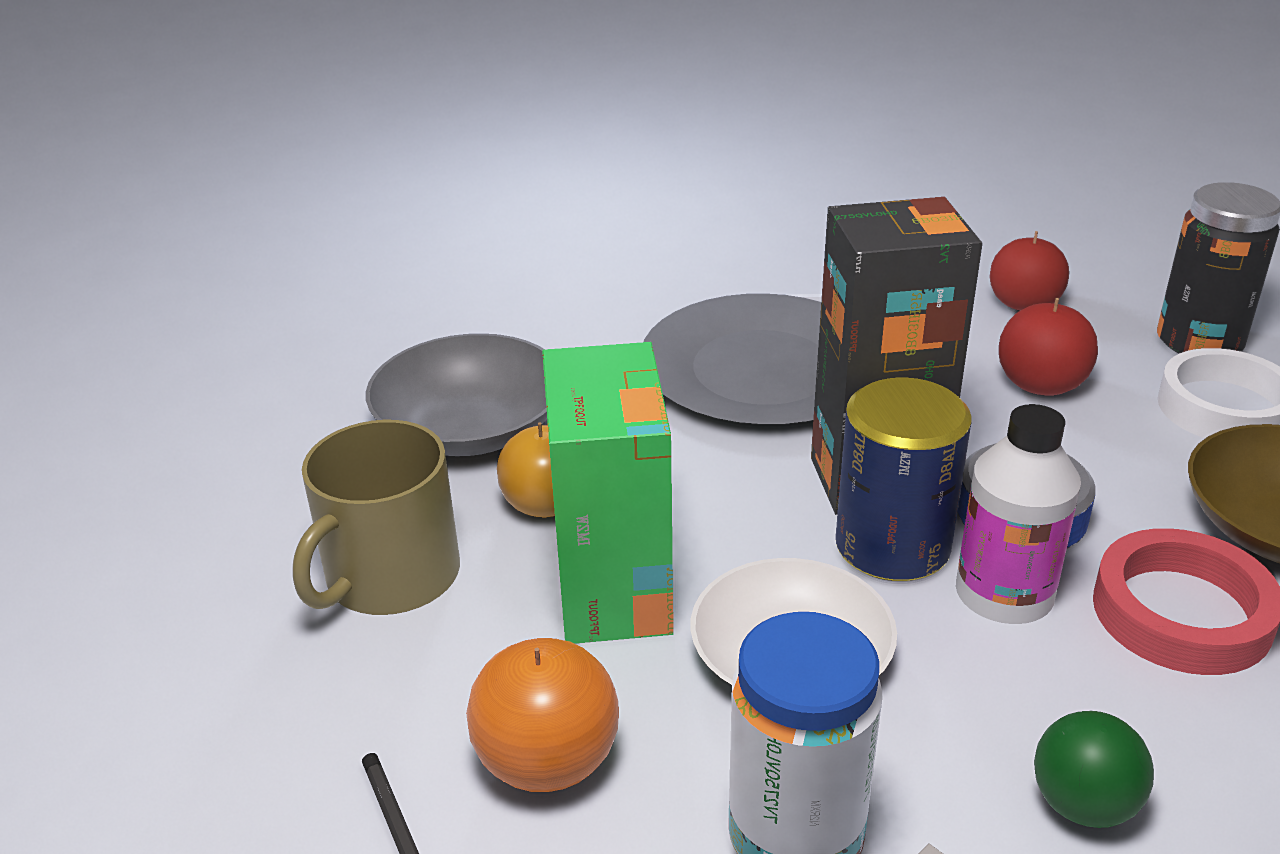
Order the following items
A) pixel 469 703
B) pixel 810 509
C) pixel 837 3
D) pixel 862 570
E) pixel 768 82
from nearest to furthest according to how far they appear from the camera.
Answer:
pixel 469 703 < pixel 862 570 < pixel 810 509 < pixel 768 82 < pixel 837 3

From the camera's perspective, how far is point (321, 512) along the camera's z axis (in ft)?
2.434

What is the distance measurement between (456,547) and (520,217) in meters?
0.519

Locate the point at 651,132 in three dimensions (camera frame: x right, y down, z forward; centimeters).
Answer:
(1.3, -33.0, 140.7)

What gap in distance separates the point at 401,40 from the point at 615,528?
1.188m

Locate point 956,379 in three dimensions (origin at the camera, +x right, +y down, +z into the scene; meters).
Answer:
(0.200, -0.030, 0.795)

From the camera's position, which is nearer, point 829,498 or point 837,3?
point 829,498

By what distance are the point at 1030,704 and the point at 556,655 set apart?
271 millimetres

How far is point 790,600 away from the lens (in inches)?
30.32

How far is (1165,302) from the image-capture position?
0.998 meters

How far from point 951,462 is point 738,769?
0.248m

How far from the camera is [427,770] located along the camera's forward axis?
2.218 feet

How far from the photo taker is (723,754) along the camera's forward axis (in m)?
0.680

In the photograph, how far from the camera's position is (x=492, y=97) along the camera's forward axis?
150.9cm

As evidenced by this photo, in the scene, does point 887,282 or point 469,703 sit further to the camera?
point 887,282

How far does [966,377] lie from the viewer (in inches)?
38.60

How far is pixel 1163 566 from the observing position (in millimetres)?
790
